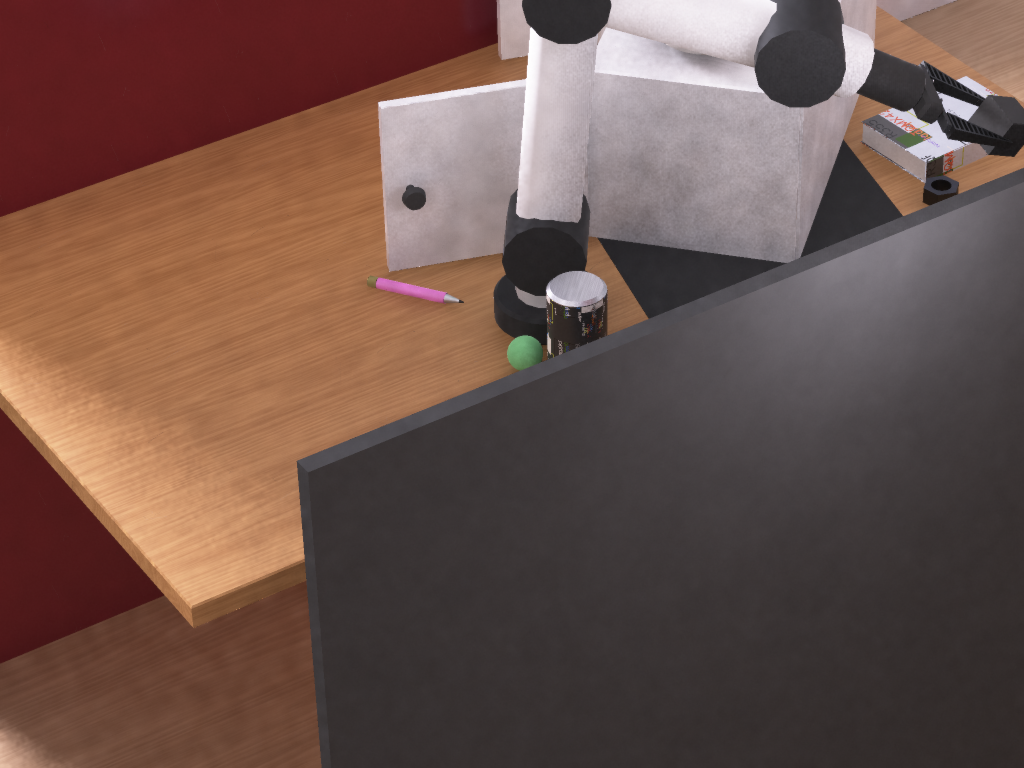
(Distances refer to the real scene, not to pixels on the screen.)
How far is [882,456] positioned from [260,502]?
25.76 inches

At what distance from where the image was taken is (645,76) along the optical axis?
362.0 cm

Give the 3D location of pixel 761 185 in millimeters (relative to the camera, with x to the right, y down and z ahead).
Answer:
(284, -226, 3659)

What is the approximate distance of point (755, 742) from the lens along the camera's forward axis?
337.7 centimetres

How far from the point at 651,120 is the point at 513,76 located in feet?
1.481

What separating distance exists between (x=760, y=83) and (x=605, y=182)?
17.48 inches

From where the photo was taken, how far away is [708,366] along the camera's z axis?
9.971 ft

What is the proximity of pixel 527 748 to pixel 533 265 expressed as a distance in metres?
0.612

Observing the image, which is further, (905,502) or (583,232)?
(583,232)

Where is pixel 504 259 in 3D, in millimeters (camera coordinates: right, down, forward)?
(-8, -137, 3538)

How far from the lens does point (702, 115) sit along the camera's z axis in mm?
3625

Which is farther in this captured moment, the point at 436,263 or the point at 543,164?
the point at 436,263

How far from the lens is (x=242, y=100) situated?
3946 mm

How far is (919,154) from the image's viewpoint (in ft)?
12.593

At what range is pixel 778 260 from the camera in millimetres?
3713

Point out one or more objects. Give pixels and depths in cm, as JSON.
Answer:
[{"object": "nut", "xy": [939, 189], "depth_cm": 381.8}, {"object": "block", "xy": [1001, 122], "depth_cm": 342.8}]

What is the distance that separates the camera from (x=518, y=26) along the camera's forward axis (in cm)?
406.6

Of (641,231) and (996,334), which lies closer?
(996,334)
